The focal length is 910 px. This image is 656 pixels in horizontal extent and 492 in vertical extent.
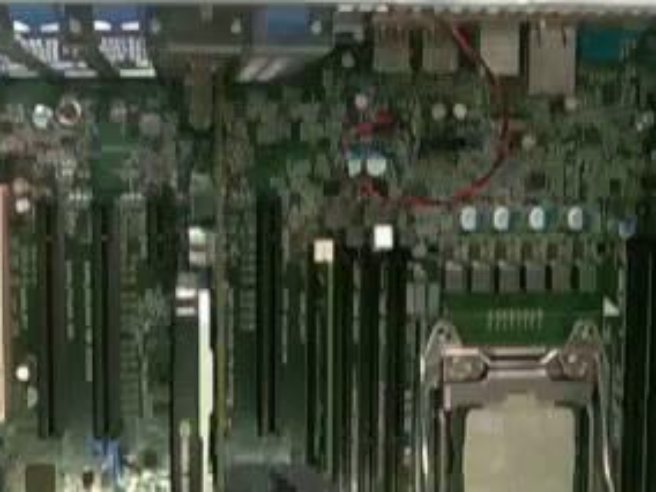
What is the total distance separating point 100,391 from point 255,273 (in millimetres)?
53

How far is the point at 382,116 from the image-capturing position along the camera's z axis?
25.0 cm

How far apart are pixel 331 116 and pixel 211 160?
35 millimetres

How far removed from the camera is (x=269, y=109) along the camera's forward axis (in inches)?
9.70

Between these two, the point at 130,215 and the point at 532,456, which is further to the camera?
the point at 532,456

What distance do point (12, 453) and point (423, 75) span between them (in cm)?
15.2

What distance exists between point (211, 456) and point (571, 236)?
0.383ft

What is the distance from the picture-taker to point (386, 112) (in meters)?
0.25

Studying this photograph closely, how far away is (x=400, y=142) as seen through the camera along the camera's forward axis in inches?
9.91

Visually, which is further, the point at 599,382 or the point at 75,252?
the point at 599,382

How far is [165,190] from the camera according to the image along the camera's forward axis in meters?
0.24

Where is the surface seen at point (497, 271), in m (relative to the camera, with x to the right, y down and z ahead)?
(0.046, 0.007, 0.259)

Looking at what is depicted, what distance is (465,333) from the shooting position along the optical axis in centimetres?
25.8

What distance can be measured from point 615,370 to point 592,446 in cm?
2.2

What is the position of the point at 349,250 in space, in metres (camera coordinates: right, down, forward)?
(0.005, 0.001, 0.252)

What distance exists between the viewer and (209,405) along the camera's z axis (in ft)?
0.81

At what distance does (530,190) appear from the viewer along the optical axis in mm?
259

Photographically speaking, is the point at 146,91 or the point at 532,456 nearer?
the point at 146,91

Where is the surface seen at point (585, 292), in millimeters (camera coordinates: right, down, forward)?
(71, 13, 264)

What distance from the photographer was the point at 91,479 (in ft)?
0.81

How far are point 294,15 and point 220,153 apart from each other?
0.332 feet
